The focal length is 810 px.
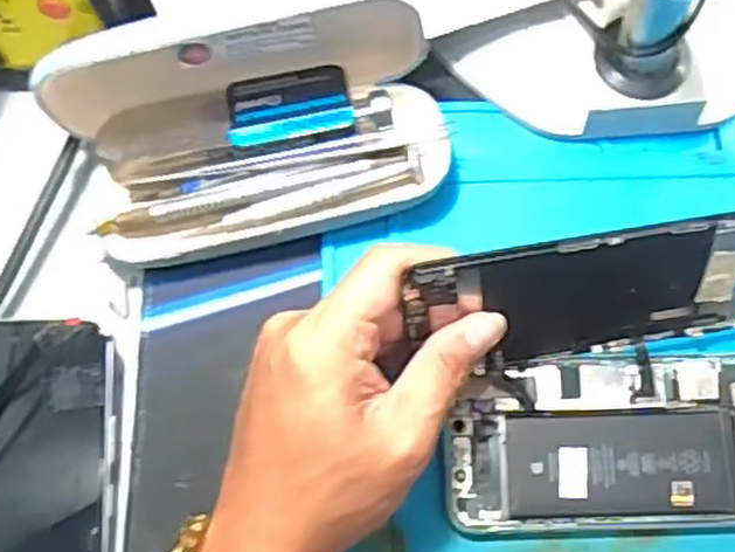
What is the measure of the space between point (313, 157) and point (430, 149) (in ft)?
0.177

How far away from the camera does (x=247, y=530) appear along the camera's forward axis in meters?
0.292

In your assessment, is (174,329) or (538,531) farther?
(174,329)

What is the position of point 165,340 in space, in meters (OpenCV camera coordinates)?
(-0.090, 0.030, 0.380)

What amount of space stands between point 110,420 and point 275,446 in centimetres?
9.8

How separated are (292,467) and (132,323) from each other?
0.443 feet

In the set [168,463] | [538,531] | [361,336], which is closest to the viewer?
[361,336]

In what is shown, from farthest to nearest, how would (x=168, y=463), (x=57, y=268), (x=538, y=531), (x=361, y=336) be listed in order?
(x=57, y=268) → (x=168, y=463) → (x=538, y=531) → (x=361, y=336)

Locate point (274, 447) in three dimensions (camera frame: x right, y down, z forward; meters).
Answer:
(-0.033, 0.061, 0.288)

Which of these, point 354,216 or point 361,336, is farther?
point 354,216

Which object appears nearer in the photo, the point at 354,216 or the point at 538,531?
the point at 538,531

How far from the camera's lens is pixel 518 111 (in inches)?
15.52

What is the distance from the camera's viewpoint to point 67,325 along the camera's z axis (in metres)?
0.358

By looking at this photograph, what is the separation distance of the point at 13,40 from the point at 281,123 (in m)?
0.126

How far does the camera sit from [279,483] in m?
0.287

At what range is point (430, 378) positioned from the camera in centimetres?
30.1

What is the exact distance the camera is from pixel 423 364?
306 mm

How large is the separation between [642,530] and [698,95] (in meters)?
0.198

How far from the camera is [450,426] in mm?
342

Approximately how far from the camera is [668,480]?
1.063 feet

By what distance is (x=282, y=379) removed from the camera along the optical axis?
288mm

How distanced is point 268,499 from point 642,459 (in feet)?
0.513

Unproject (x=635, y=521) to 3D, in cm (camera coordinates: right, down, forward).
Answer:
(11.3, 10.3, 32.4)
